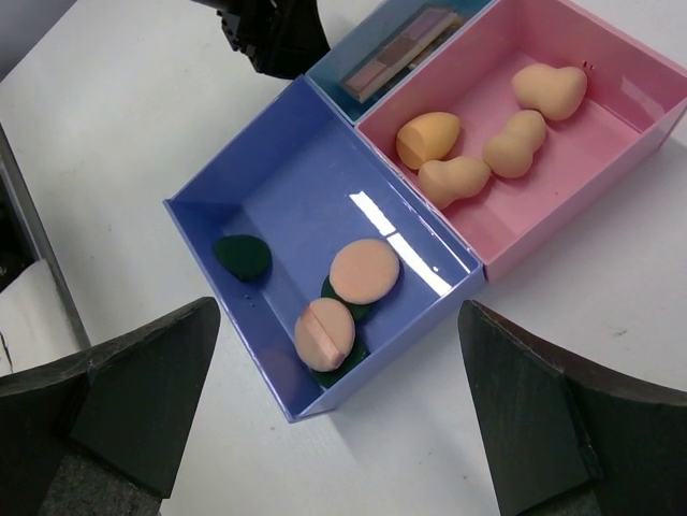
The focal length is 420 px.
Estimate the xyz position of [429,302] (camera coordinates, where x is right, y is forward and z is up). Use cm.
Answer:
(6.1, 33.8, -3.8)

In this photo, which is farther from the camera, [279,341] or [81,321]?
[81,321]

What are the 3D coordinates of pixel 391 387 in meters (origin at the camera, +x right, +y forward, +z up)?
(0.031, 0.337, -0.106)

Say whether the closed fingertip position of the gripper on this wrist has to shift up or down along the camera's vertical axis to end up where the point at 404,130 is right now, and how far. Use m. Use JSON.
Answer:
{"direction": "up", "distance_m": 0.121}

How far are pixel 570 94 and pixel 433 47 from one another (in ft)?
0.36

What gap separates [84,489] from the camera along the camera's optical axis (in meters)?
0.08

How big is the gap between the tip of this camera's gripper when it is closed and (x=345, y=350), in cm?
19.0

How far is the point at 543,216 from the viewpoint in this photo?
10.30 inches

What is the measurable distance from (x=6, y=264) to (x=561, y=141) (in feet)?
2.08

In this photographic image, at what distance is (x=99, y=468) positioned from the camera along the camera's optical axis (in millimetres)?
82

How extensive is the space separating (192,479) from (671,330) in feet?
1.32

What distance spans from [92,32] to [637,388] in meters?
0.77

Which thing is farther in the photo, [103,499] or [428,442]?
[428,442]

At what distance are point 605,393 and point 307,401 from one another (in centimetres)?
27.4

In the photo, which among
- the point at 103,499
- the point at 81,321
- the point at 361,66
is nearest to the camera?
the point at 103,499

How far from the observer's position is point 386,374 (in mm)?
340

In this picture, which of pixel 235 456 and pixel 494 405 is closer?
pixel 494 405

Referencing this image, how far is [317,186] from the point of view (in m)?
0.40

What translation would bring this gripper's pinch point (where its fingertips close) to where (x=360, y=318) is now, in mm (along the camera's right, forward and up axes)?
(12, 195, -33)

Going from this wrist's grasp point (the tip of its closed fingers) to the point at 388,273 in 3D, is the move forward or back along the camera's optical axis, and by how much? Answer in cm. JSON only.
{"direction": "forward", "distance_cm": 19.0}

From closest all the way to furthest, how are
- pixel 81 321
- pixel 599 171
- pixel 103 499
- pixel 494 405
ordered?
pixel 103 499
pixel 494 405
pixel 599 171
pixel 81 321

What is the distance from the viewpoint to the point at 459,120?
366mm

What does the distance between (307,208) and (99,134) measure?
1.111ft

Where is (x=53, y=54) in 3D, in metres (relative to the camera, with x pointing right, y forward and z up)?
(-0.450, 0.626, 0.301)

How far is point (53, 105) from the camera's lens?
1.952 ft

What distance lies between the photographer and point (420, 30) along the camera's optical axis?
34.5 cm

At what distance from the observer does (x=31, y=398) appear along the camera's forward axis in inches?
2.57
